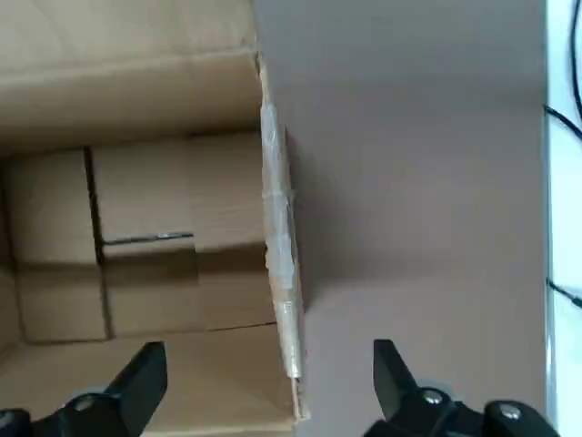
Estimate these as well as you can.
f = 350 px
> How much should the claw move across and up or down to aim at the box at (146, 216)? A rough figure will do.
Left: 6 inches / up: 1 inch
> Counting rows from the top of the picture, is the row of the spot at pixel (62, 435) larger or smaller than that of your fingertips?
Larger
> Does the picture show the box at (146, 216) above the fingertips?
Yes
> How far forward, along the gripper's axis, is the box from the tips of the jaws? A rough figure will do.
10 inches
